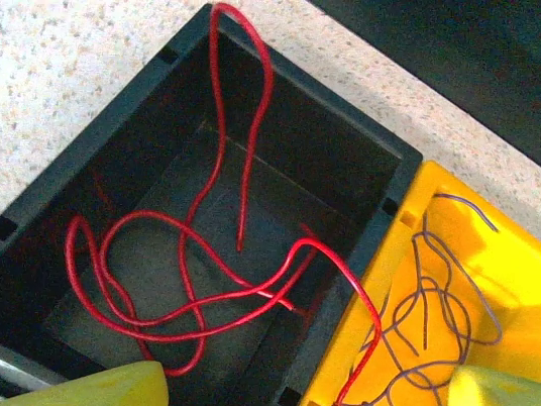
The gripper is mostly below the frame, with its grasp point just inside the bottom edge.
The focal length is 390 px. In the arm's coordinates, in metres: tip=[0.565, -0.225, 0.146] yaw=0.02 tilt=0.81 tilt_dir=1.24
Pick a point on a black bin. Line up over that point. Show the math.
Black bin: pixel (69, 172)
Going straight down, the gripper lands at: (228, 367)
Error right in the picture ~ -0.070 m
Error up in the picture ~ 0.068 m
Picture right, in the arm's axes = (cos(yaw), sin(yaw)) = (cos(0.02), sin(0.02)) = (1.000, 0.020)
Picture up, in the arm's axes = (-sin(yaw), cos(yaw)) = (-0.020, 1.000)
Move = error right * picture right + error up * picture up = -0.070 * (1.000, 0.020) + 0.068 * (-0.020, 1.000) = (-0.071, 0.067) m
Target = tip + move = (0.565, -0.225) + (-0.071, 0.067) = (0.494, -0.158) m
Distance to move = sqrt((-0.071)**2 + 0.067**2) = 0.098 m
Lined up before the move (within 0.02 m)? 0.098 >= 0.02, so no
